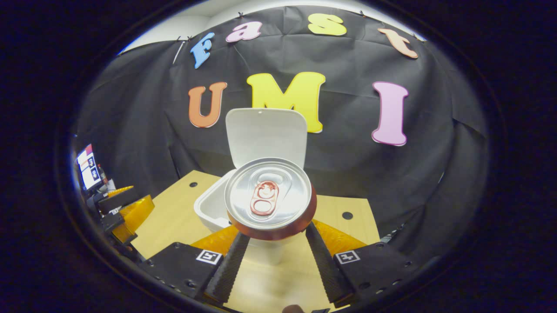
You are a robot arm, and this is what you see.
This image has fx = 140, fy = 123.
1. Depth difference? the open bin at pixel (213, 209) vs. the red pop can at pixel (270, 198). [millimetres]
Approx. 182 millimetres.
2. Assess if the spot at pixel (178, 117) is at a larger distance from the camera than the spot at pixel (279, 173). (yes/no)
Yes.
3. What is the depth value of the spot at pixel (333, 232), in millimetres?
Approx. 107 millimetres.
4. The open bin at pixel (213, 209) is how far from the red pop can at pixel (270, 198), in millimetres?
Approx. 238 millimetres.
